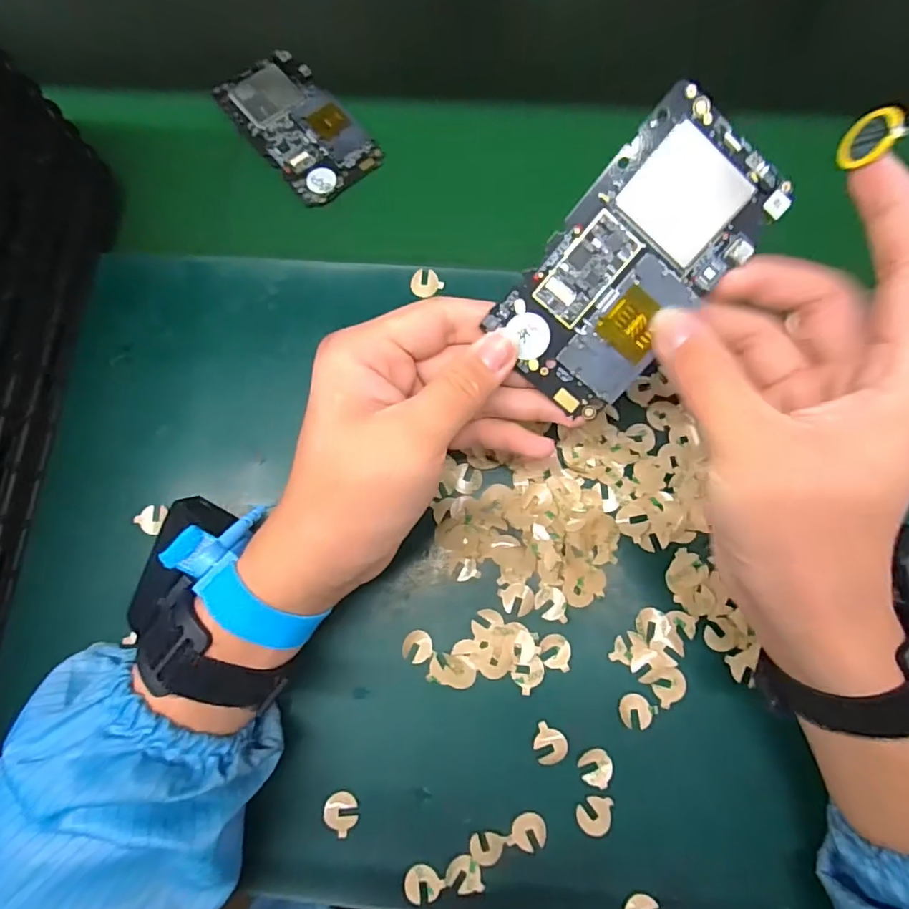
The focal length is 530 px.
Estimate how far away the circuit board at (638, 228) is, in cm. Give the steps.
Edges: (744, 138), (532, 385)
Physical size ≈ 13.6 cm
Size in the image = √((744 - 532)² + (385 - 138)²) = 326 px
Depth = focal length · physical size / size in the image = 530 · 13.6 / 326 = 22.1 cm
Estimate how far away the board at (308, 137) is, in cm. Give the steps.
Edges: (246, 70), (351, 186)
Physical size ≈ 11.1 cm
Size in the image = √((351 - 246)² + (186 - 70)²) = 156 px
Depth = focal length · physical size / size in the image = 530 · 11.1 / 156 = 37.7 cm
